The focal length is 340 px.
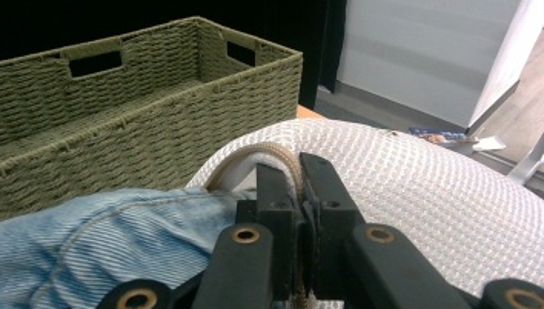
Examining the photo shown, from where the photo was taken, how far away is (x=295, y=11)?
4.203 ft

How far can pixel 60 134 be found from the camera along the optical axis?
0.49 meters

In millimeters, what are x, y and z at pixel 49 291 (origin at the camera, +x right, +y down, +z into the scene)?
(-58, 36, 84)

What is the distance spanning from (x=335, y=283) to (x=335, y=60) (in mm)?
1796

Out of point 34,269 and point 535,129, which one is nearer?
point 34,269

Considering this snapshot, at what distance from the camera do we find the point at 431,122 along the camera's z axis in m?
1.61

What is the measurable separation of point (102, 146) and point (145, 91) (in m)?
0.29

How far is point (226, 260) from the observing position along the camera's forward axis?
0.06m

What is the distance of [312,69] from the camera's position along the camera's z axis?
1397 mm

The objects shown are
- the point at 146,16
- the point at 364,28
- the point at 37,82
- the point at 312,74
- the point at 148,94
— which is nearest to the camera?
the point at 37,82

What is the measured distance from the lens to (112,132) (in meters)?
0.31

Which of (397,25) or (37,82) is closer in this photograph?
(37,82)

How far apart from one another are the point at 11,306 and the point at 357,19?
175.2 centimetres

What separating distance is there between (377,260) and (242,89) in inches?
13.67

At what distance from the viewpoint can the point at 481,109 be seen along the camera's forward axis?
1.56 meters

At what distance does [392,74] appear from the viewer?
5.360 feet

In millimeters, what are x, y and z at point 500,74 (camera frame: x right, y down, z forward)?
(1015, -356, 1518)

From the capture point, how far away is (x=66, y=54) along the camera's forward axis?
0.47 metres

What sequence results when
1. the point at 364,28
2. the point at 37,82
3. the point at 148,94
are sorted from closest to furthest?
the point at 37,82
the point at 148,94
the point at 364,28

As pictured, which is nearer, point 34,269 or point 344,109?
point 34,269

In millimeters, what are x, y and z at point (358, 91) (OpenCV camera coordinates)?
(458, -333, 1791)

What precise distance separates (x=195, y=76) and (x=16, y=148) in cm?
31.0

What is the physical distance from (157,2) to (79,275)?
40.08 inches
